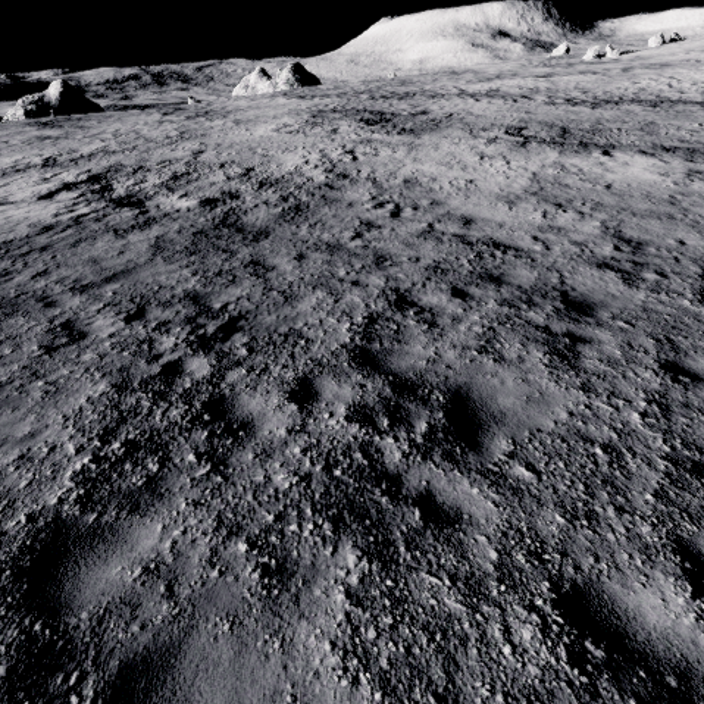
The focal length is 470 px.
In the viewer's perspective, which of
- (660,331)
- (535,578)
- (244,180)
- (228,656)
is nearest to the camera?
(228,656)

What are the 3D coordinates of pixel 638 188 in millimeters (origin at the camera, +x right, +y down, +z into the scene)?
(9040, -5185, 14645)

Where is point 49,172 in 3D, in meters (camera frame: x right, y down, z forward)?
(-16.97, -10.10, 25.67)

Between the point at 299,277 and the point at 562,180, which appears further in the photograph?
the point at 562,180

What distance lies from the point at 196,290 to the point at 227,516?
612cm

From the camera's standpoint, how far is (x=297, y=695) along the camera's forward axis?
287cm

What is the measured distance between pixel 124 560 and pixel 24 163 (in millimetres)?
35035

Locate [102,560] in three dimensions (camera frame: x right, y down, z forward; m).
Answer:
(-1.93, 1.60, 3.71)

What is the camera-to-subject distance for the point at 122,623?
3257 millimetres

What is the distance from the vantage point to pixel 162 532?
3944mm

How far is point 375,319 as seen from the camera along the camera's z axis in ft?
25.4

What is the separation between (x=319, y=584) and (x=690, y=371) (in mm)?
5430

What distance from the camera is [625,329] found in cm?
718

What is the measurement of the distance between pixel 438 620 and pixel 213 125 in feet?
153

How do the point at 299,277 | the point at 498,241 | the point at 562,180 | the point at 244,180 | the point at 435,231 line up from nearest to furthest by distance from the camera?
the point at 299,277 < the point at 498,241 < the point at 435,231 < the point at 562,180 < the point at 244,180

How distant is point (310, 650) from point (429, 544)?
1.20m

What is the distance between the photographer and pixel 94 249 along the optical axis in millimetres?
12160

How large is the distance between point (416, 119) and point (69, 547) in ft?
121

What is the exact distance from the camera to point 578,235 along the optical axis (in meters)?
11.4

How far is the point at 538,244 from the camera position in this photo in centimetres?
1103

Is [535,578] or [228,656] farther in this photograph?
[535,578]

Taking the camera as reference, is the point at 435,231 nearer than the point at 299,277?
No

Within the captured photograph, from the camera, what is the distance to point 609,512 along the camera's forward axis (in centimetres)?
409
